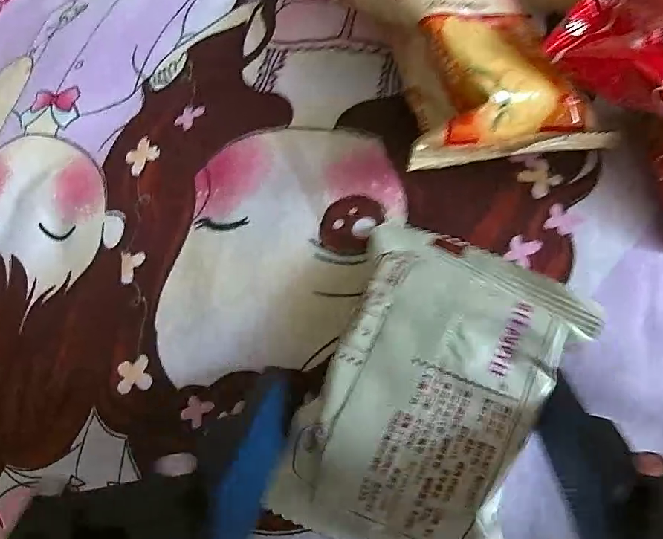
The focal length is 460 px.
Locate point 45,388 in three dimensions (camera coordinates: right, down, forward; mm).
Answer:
(-101, 41, 132)

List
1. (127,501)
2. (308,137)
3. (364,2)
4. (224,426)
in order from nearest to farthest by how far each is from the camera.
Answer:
(127,501)
(224,426)
(364,2)
(308,137)

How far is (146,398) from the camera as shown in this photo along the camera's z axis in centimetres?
12.7

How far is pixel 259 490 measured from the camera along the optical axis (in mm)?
88

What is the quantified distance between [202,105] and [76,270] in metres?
0.073

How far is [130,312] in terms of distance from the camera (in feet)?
0.446

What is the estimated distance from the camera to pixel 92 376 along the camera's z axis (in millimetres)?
132

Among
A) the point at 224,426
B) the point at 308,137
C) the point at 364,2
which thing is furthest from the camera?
the point at 308,137

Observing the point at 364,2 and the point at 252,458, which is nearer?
the point at 252,458

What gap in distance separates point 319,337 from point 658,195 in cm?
11.2

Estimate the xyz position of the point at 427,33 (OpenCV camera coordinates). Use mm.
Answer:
(23, -62, 105)

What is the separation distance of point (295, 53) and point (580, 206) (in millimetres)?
110

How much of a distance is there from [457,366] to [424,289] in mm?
19

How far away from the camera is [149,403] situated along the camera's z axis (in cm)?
12.6

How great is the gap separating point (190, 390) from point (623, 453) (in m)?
0.111

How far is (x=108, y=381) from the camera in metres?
0.130

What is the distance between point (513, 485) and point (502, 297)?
50mm

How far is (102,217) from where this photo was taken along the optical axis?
147 millimetres

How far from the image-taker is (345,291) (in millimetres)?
125

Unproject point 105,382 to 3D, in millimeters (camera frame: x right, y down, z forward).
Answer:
(-73, 36, 130)

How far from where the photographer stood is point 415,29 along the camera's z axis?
0.108 m

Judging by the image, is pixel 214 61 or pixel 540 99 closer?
pixel 540 99

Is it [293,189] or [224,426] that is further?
[293,189]
